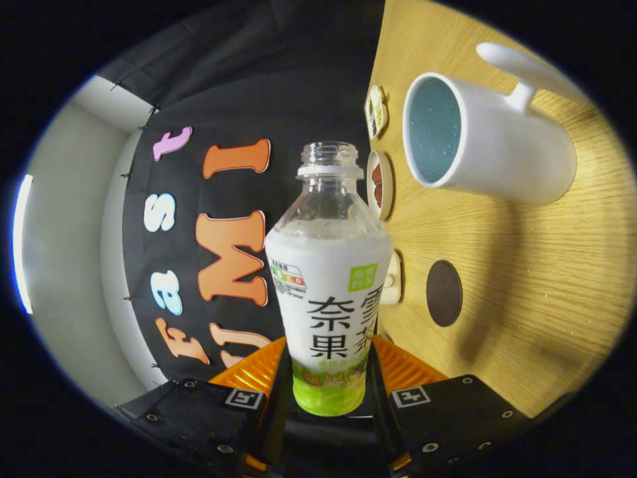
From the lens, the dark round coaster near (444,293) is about 23.7cm away.
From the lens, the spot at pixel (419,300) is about 31.8cm away.
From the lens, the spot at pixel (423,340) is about 27.7cm away.
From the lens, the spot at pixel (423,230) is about 32.6cm away.
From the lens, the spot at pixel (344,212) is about 8.7cm away.
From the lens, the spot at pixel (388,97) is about 44.0cm away.
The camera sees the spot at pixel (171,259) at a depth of 79.7cm.
